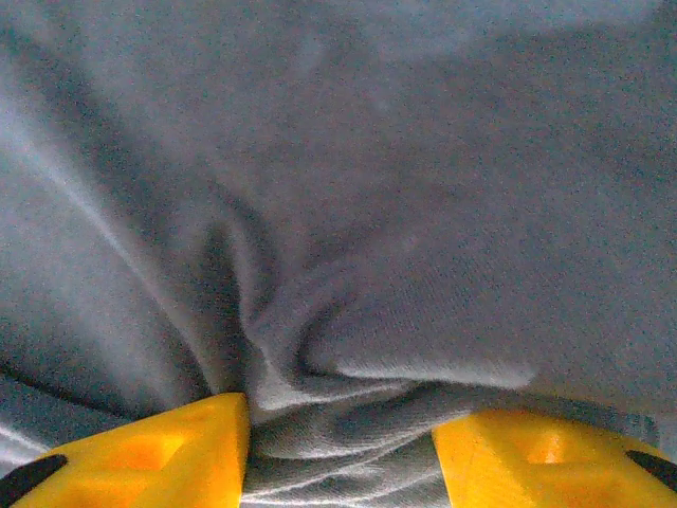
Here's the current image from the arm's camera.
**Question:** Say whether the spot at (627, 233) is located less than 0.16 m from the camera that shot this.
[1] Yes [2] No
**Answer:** 1

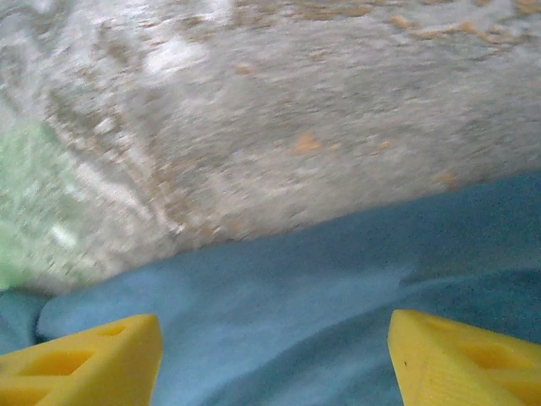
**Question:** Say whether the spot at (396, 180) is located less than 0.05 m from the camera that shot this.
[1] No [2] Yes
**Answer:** 1

